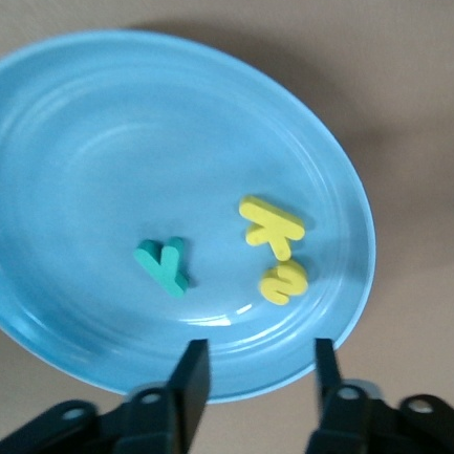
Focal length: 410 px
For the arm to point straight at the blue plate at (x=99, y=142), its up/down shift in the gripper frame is 3.5 inches up.
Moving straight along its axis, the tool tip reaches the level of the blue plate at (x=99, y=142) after 0.9 inches.
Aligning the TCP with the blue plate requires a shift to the left.
